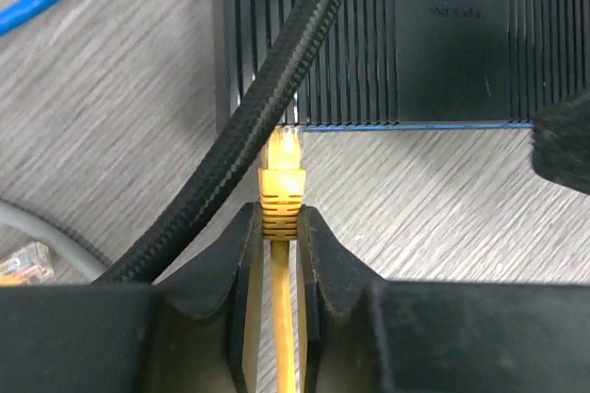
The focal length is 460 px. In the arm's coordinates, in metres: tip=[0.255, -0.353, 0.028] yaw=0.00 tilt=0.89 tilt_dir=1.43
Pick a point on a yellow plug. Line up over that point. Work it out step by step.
Yellow plug: at (283, 176)
Going straight down, the gripper lands at: (275, 217)
Offset right in the image ≈ 0.000 m
Offset up in the image ≈ 0.014 m
Image right, in the arm's axes = (cos(yaw), sin(yaw)) = (cos(0.00), sin(0.00)) = (1.000, 0.000)
Image up, in the arm's axes = (-sin(yaw), cos(yaw)) = (0.000, 1.000)
Move = offset right × image right + offset up × image up = 0.000 × (1.000, 0.000) + 0.014 × (0.000, 1.000) = (0.000, 0.014) m
Target = tip + move = (0.255, -0.353) + (0.000, 0.014) = (0.255, -0.339) m
Length of the move = √(0.000² + 0.014²) = 0.014 m
Lined up before the move (within 0.02 m)? 0.014 < 0.02, so yes
